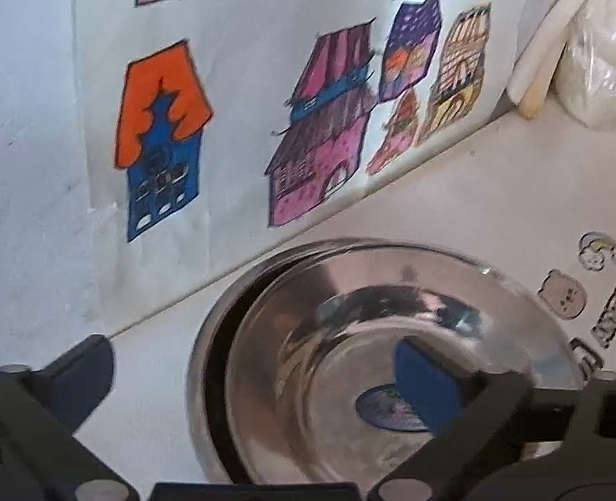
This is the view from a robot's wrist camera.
Of pixel 148,202 and pixel 413,92, the one sitting further away is pixel 413,92.
The distance from pixel 98,443 to pixel 243,416 is 2.5 in.
The distance between the lens and pixel 243,416 is 7.3 in.
In camera coordinates, pixel 98,443 has a depth of 7.5 in.
When pixel 479,183 and pixel 524,338 are compared by camera distance, the farther is pixel 479,183.
